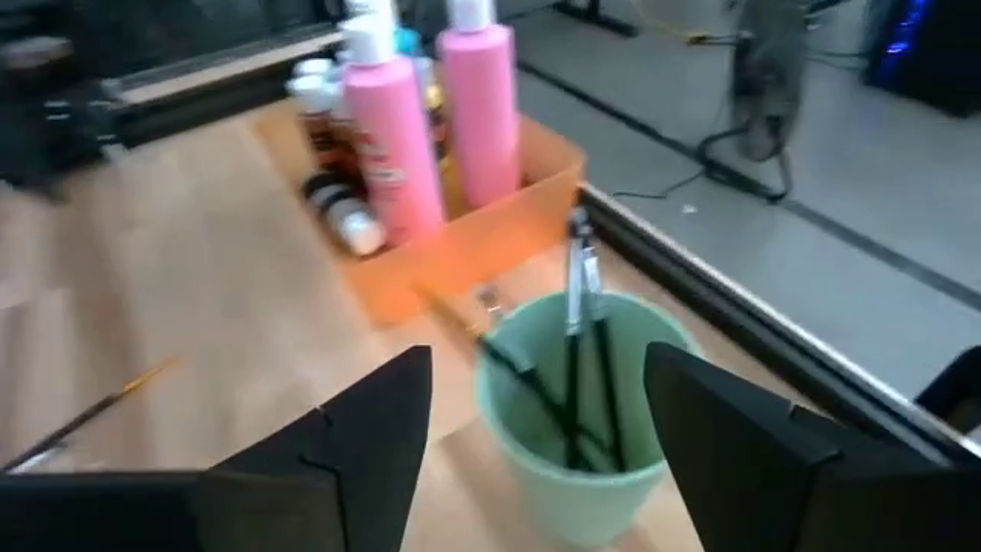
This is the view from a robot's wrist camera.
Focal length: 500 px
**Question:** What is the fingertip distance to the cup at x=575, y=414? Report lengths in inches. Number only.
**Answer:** 4.4

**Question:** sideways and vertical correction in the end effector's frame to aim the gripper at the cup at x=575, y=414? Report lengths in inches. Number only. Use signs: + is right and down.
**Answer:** 0.8, 2.9

